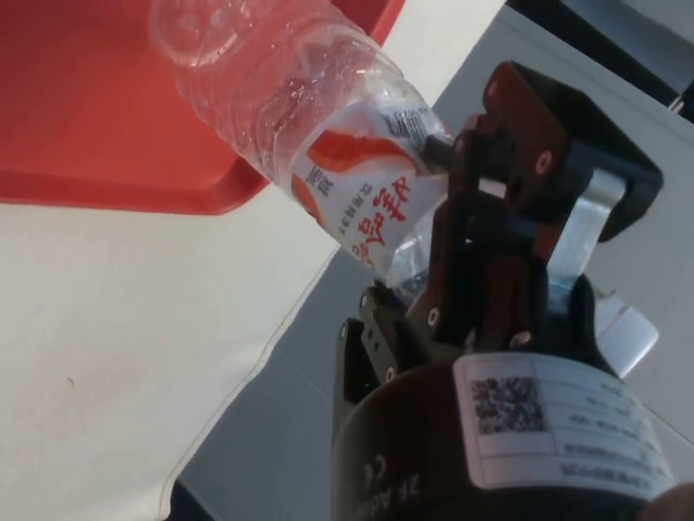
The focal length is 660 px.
Input: What distance is the tray at column 97, row 119 from the camera at? (in centimetres)
Output: 31.8 cm
Input: What's the camera's distance to the white cloth at column 140, row 348? (in centimetres)
Output: 50.0 cm
Input: Does the surface at column 120, row 418 appear closer to the camera than the surface at column 9, row 360 in this picture? (Y/N)
Output: N
